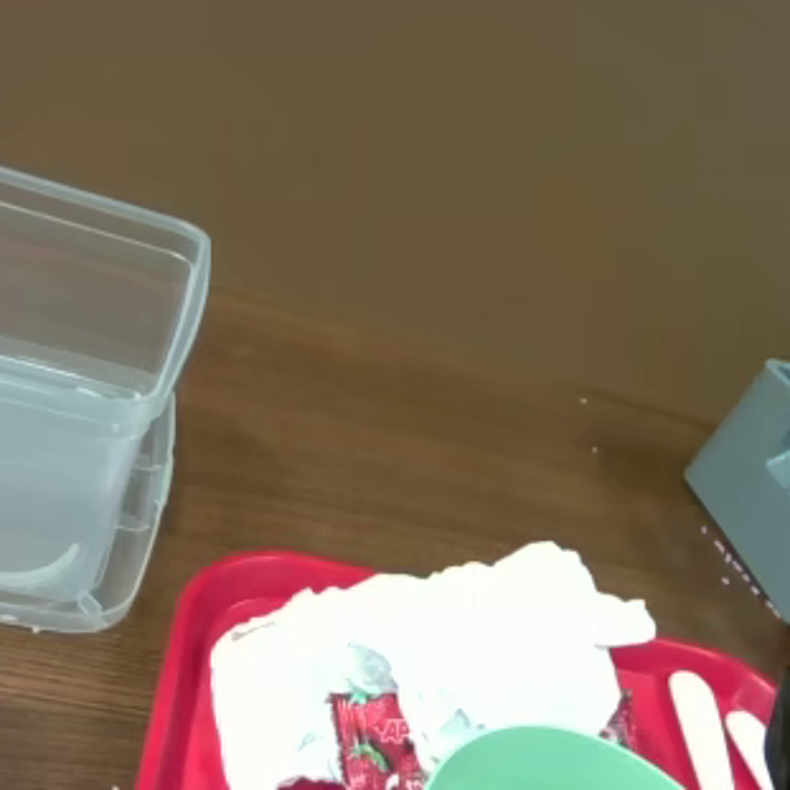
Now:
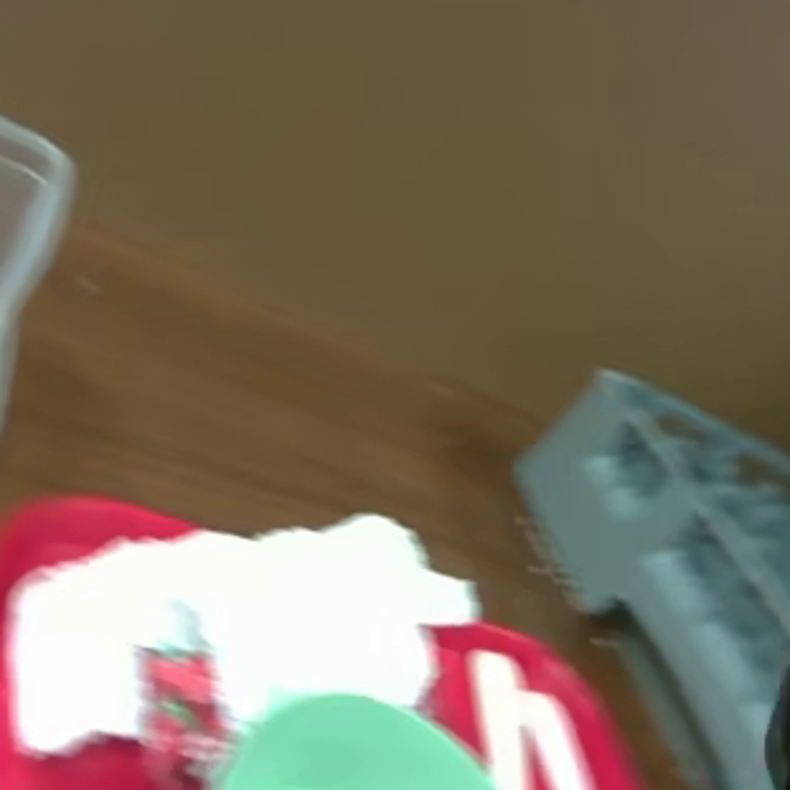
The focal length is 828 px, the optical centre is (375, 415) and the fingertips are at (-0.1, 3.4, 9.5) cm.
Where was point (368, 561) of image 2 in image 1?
[543, 589]
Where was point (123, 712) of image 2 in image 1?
[323, 758]
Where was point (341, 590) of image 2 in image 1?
[519, 620]
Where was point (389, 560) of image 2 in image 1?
[565, 585]
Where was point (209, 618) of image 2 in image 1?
[393, 659]
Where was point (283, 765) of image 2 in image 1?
out of view
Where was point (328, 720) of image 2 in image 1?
[516, 753]
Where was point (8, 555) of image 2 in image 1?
[201, 614]
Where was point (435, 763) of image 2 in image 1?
out of view
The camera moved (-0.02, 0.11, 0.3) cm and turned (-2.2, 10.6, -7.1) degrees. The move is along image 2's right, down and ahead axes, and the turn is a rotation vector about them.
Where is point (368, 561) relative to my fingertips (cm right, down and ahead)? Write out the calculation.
In image 1: (543, 589)
Lens distortion: small
With the camera's turn undone = (543, 589) rotated by (2.2, -10.6, 7.1) degrees = (367, 563)
Parallax in y = 563 - 561 = 2 px, too small to triangulate
Depth ≈ 32.4 cm
Right of the camera = (x - centre x) * depth / focal length = (368 - 375) * 32.4 / 828 = -0.3 cm
Down from the camera = (y - centre y) * depth / focal length = (561 - 415) * 32.4 / 828 = 5.7 cm
Offset = (right, down, depth) - fingertips = (-0.3, 5.7, 32.4) - (-0.1, 3.4, 9.5) = (-0.2, 2.3, 22.9) cm
If I closed now, would that point be between the fingertips? no
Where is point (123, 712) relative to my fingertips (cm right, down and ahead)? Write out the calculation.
In image 1: (323, 758)
Lens distortion: small
With the camera's turn undone = (323, 758) rotated by (2.2, -10.6, 7.1) degrees = (126, 713)
Parallax in x = 126 - 123 = 3 px, too small to triangulate
Depth ≈ 27.4 cm
Right of the camera = (x - centre x) * depth / focal length = (123 - 375) * 27.4 / 828 = -8.3 cm
Down from the camera = (y - centre y) * depth / focal length = (712 - 415) * 27.4 / 828 = 9.8 cm
Offset = (right, down, depth) - fingertips = (-8.3, 9.8, 27.4) - (-0.1, 3.4, 9.5) = (-8.2, 6.4, 17.9) cm
If I closed now, would that point be between the fingertips? no
